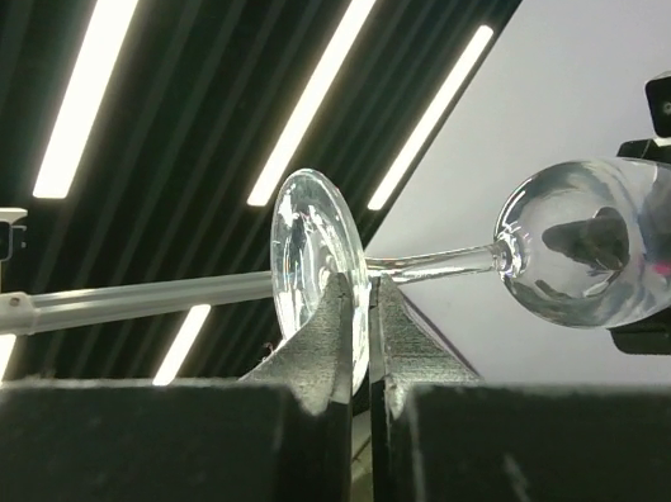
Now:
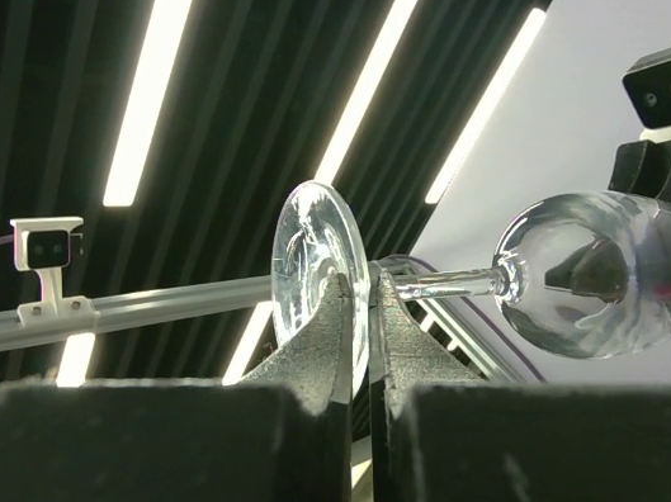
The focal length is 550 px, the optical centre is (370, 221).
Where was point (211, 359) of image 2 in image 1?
[141, 362]
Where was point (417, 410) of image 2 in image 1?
on the gripper
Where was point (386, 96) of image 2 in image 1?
[336, 100]
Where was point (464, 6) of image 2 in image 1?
[417, 17]
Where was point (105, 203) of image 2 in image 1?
[36, 194]
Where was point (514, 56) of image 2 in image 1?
[462, 68]
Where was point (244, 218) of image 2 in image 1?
[185, 216]
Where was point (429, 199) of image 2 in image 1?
[372, 205]
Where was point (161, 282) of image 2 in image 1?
[91, 281]
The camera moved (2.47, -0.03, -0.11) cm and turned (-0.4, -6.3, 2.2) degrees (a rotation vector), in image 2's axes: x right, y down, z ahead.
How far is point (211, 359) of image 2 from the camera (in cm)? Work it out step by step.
Same point in image 1: (141, 362)
Lens distortion: small
Corrected for the turn = (141, 362) rotated by (0.4, 6.3, -2.2) degrees = (215, 360)
Shift in x = 215 - 211 = 4 px, too small to triangulate
Depth: about 298.8 cm
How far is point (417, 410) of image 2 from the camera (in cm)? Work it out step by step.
Same point in image 1: it moves with the camera, so can't triangulate
Depth: about 3.5 cm
